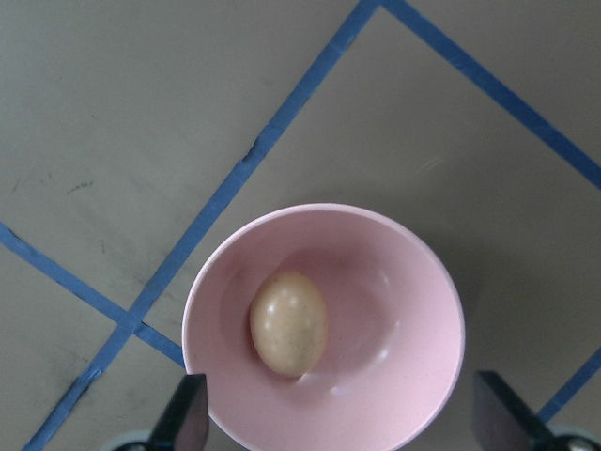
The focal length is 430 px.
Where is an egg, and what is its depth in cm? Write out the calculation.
Position in the image: (288, 322)
Edges: (283, 273), (294, 377)
Apparent size = √((294 - 283)² + (377 - 273)²) = 105 px
True size ≈ 5.8 cm
Depth = focal length × true size / apparent size = 430 × 5.8 / 105 = 23.8 cm
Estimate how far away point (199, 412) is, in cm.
13.5
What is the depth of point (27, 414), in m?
0.283
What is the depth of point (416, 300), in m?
0.230
